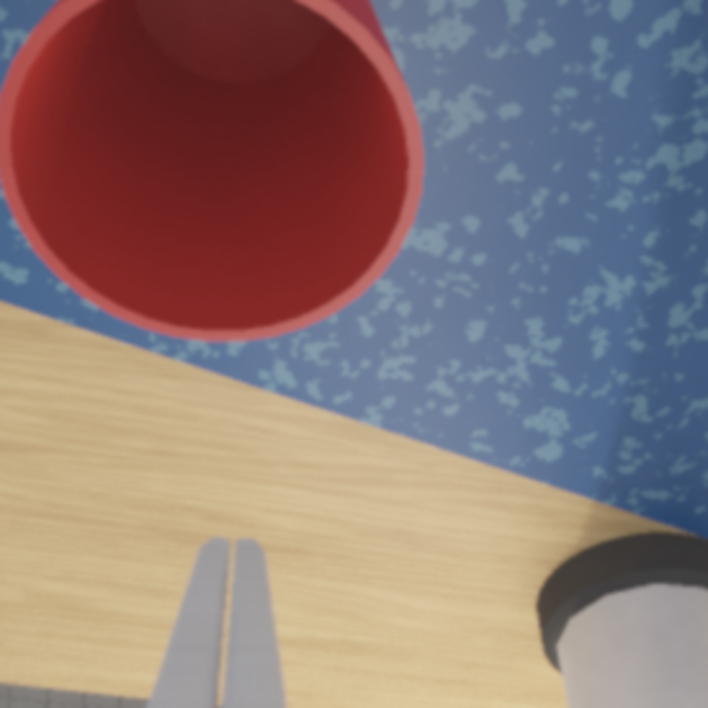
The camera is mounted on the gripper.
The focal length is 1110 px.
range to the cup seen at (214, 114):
31 cm
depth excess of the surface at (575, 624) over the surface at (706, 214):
10 cm
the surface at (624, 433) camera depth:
42 cm
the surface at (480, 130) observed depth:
34 cm
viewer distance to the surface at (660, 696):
41 cm
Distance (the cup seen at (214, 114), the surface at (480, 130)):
8 cm
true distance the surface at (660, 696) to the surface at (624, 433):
10 cm
